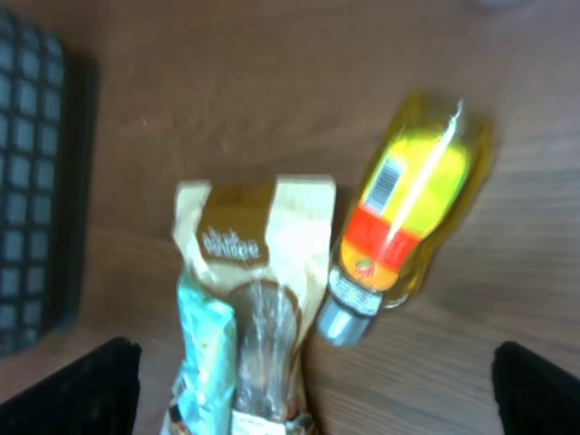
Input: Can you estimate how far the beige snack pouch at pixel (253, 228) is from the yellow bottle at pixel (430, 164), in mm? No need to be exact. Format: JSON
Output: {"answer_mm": 128}
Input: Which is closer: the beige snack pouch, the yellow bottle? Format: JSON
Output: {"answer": "yellow bottle"}
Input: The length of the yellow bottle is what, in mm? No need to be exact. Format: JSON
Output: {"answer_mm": 182}
